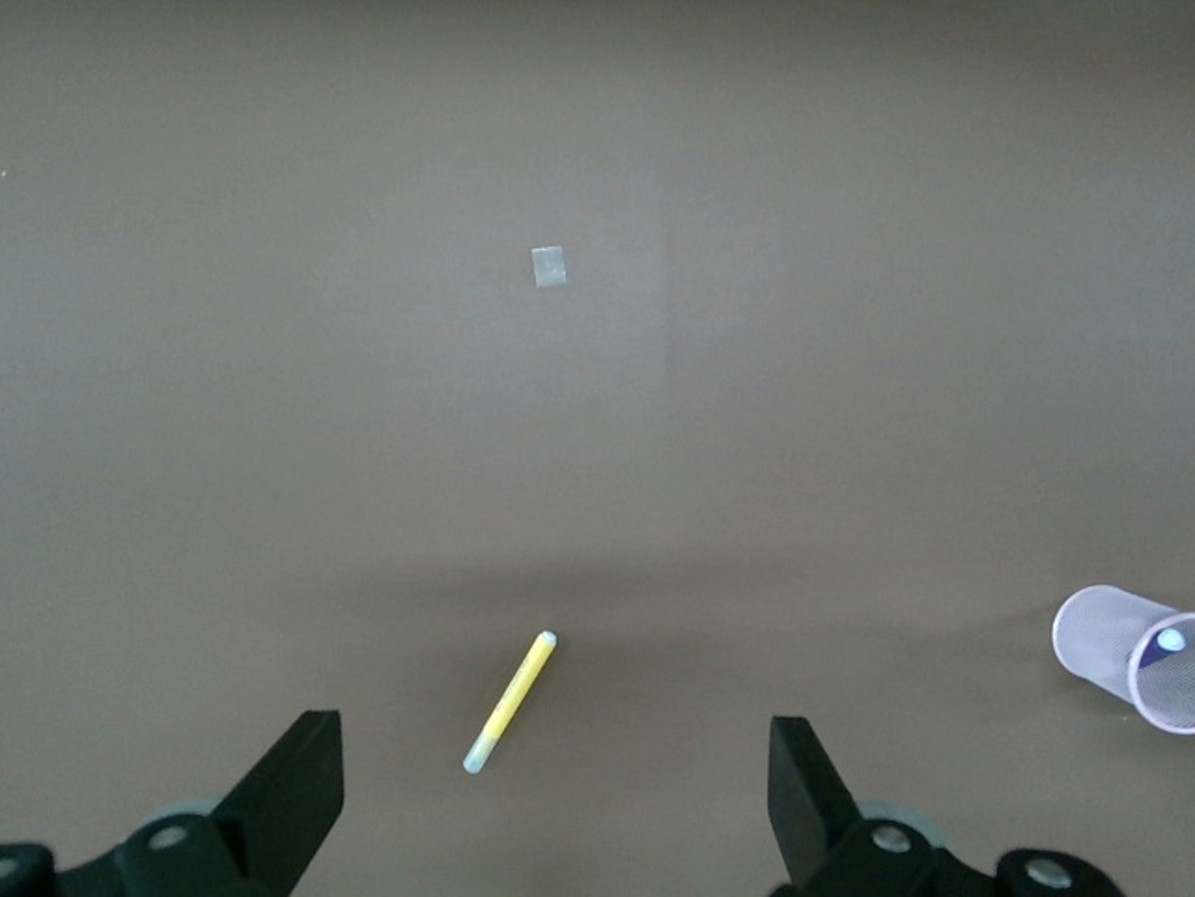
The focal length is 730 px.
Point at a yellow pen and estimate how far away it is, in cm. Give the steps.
Pixel: (542, 649)
Edge pixels: (469, 770), (551, 632)
Size in pixels = sqrt((551 - 469)^2 + (770 - 632)^2) = 161 px
Physical size ≈ 13.4 cm
Depth = focal length * physical size / size in pixels = 730 * 13.4 / 161 = 60.8 cm
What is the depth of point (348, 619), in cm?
58.5
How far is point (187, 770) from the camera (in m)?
0.591
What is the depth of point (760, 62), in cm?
56.0
